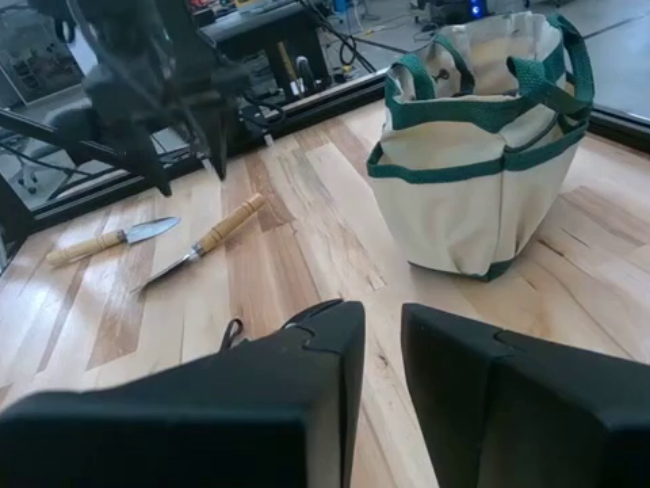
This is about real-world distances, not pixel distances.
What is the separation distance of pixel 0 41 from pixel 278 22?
3.950 metres

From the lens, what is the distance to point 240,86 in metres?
0.396

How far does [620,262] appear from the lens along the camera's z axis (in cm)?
29.7

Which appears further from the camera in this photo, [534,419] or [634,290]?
[634,290]

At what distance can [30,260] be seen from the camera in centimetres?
61.8

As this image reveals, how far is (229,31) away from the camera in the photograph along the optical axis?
1021mm

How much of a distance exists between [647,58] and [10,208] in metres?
3.273

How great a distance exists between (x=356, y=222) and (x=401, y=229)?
0.125 m

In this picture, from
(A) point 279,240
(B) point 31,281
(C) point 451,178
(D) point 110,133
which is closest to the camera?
(C) point 451,178

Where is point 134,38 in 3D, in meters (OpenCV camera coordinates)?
(-0.152, -0.164, 0.355)

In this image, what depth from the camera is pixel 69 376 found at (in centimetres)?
38.4

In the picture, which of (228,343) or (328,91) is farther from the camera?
(328,91)

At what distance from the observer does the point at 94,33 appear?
34.5cm

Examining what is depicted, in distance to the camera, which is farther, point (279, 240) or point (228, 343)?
point (279, 240)

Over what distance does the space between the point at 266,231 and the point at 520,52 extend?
0.298 m

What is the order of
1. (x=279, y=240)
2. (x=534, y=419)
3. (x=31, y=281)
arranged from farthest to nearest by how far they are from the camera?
(x=31, y=281)
(x=279, y=240)
(x=534, y=419)

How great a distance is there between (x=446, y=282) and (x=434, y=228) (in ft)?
0.183

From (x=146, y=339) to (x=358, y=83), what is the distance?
0.575 meters

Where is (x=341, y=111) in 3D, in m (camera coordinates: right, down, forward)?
(0.029, -0.222, 0.739)

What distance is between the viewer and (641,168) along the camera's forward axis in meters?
0.373

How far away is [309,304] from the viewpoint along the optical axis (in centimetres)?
36.5

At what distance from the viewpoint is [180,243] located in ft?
1.721

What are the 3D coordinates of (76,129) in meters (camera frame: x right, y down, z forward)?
(-0.223, -0.103, 0.399)
